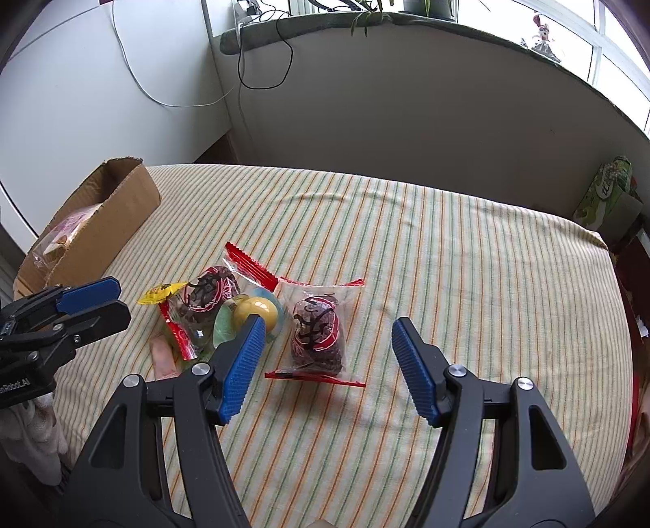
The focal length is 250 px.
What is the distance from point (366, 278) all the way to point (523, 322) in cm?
13.3

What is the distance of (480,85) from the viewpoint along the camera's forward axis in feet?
1.23

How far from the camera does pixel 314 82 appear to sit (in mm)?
500

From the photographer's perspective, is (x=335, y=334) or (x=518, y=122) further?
(x=518, y=122)

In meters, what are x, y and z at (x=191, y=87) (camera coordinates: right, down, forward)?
(-0.350, -0.438, 0.467)

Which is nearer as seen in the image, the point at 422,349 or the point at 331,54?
the point at 422,349

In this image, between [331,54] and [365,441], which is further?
[331,54]

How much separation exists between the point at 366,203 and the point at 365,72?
42.9 centimetres

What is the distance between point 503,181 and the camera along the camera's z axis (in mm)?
528

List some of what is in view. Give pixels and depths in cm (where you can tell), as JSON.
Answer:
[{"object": "green carton", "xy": [607, 190]}, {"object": "striped tablecloth", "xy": [466, 260], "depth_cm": 18.3}]

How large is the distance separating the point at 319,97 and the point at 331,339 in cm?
59.4

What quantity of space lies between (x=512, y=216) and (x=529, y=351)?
0.467 feet

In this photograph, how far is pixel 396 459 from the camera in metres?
0.10

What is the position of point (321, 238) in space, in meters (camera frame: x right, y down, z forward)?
(-0.004, -0.015, 0.208)

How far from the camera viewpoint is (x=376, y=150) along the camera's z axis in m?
0.60

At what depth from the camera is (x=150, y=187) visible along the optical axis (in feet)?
0.79

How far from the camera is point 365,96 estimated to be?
1.630 feet

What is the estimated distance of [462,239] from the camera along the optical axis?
195 mm
